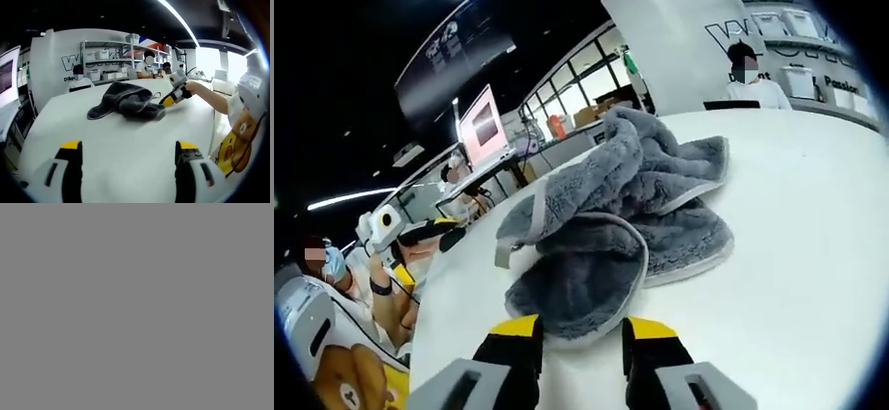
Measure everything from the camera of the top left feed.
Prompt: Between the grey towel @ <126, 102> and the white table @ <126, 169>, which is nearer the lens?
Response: The white table is nearer the lens.

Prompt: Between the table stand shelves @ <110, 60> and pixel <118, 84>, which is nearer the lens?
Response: Pixel <118, 84> is nearer the lens.

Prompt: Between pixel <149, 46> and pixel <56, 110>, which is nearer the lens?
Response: Pixel <56, 110> is nearer the lens.

